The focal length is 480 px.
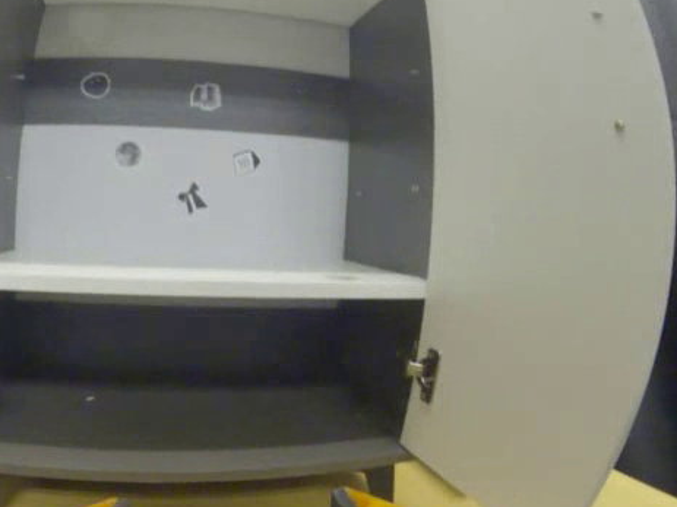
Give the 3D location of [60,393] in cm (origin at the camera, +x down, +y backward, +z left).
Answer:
(21.0, -50.1, 35.1)

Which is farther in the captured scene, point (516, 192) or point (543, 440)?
point (516, 192)

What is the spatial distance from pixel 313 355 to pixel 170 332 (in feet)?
0.761

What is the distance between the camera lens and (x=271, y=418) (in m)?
0.533

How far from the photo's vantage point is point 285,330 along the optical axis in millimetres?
706

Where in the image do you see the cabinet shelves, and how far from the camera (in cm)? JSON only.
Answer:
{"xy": [184, 278], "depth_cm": 38.6}

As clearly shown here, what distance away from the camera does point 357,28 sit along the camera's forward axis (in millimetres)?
695

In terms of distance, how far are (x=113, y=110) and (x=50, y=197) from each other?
0.179 metres

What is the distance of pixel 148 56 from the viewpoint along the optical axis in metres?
0.618

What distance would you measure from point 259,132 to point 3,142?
0.381 meters

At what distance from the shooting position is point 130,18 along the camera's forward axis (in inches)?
23.55

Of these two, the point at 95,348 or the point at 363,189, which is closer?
the point at 95,348

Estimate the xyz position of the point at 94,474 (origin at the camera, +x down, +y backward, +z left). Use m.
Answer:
(0.242, -0.353, 0.220)

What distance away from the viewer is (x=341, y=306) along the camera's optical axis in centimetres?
71.0

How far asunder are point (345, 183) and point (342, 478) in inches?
20.41

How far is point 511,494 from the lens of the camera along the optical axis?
0.328m

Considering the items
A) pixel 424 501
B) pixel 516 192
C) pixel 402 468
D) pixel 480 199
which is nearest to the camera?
pixel 516 192

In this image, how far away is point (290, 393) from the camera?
619mm
